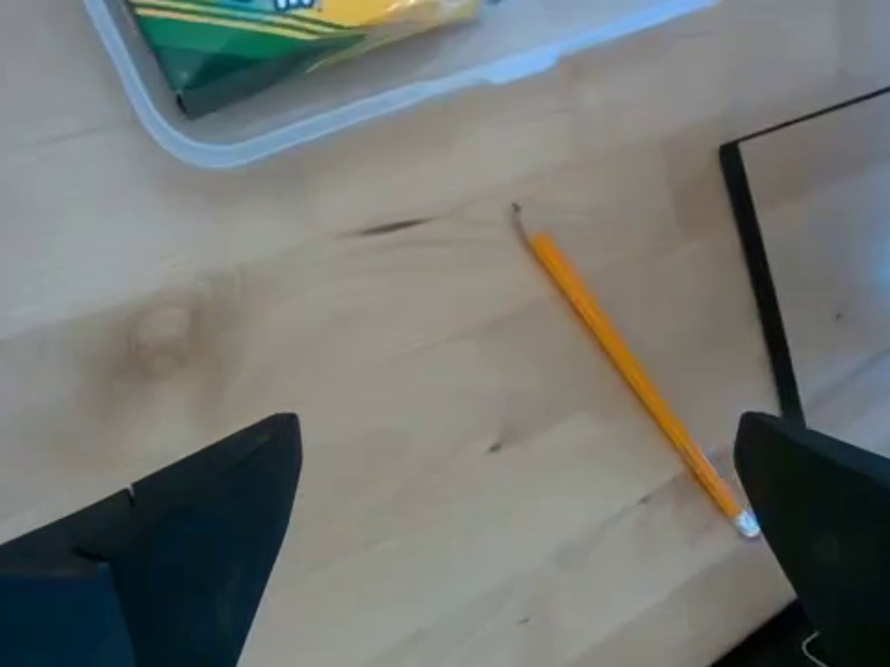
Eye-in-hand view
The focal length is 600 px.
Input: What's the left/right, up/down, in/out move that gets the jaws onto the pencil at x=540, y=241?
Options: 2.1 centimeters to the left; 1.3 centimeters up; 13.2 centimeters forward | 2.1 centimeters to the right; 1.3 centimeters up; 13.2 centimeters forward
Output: 2.1 centimeters to the right; 1.3 centimeters up; 13.2 centimeters forward
